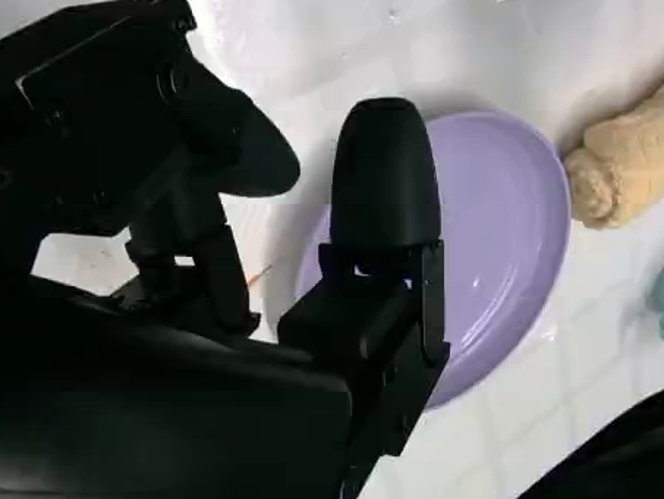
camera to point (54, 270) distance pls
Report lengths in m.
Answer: 0.266 meters
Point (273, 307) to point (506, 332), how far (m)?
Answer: 0.173 meters
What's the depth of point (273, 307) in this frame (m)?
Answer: 0.324 meters
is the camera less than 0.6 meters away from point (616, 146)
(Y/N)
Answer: Y
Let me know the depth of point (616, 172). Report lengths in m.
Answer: 0.347 meters
